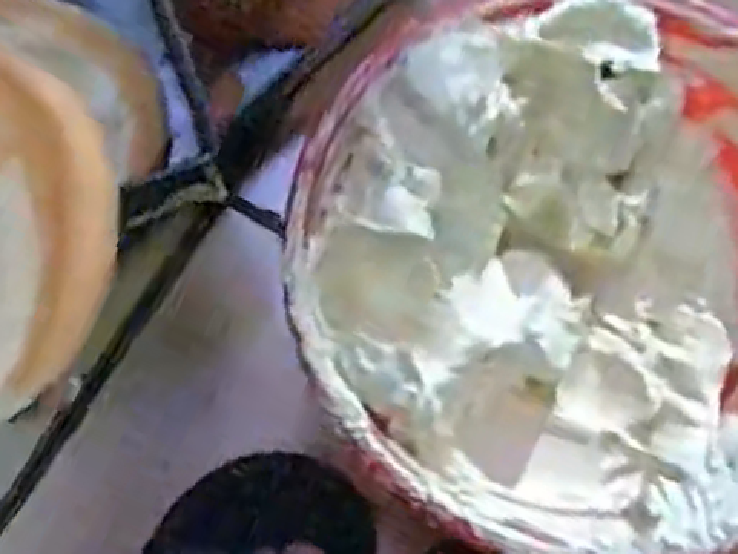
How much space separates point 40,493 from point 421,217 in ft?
0.887

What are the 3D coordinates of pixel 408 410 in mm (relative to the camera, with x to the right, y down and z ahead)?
(19, 64, 529)

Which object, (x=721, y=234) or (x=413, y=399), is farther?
(x=721, y=234)

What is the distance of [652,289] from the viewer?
62.2 cm

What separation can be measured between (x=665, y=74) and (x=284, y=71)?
0.721 feet

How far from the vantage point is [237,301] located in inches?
24.59

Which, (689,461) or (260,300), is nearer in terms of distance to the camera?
(689,461)

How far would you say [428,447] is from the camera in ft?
1.785

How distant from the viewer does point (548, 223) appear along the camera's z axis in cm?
59.0

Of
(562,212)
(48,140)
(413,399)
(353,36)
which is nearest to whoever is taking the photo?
(48,140)

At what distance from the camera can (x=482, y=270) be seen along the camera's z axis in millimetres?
593

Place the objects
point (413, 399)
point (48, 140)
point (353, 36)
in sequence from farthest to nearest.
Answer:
point (353, 36) > point (413, 399) > point (48, 140)

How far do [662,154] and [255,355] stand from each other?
0.260 m

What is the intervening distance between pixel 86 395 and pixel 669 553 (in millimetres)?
328

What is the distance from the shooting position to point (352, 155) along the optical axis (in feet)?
1.821

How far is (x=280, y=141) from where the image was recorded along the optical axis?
2.174ft

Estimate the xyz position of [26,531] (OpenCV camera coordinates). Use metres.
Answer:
(-0.193, 0.143, 0.605)

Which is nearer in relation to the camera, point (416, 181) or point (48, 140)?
point (48, 140)

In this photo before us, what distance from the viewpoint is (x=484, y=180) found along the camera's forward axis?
21.80 inches

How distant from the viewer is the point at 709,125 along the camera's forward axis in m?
0.612

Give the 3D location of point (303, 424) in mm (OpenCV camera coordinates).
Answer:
(-38, 82, 610)

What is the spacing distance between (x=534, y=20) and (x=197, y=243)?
0.767 ft
